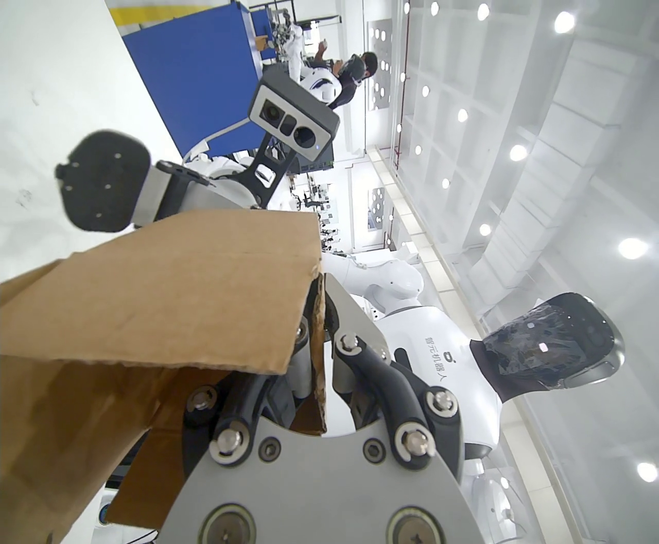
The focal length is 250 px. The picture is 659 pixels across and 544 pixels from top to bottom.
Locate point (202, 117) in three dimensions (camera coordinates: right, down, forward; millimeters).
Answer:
(-639, -870, 1289)

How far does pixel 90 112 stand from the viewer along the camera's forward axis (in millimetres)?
366

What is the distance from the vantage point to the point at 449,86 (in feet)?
14.758

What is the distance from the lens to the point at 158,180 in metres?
0.152

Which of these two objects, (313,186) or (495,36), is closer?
(495,36)

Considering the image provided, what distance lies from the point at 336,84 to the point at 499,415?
2518 millimetres

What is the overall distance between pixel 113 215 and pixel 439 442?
0.642 feet

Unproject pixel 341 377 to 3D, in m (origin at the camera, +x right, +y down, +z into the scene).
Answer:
(0.007, 0.034, 0.085)

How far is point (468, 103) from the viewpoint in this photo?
13.570 ft

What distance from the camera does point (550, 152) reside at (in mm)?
2910

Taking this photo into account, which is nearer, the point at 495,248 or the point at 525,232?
the point at 525,232

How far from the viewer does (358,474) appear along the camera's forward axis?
54 mm

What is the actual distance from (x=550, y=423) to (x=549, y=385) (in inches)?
187.37

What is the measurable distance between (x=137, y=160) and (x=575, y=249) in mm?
4527

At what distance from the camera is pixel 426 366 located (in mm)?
422

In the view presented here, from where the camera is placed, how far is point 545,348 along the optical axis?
17.10 inches

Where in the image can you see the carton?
(153,289)

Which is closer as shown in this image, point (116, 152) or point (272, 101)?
point (116, 152)
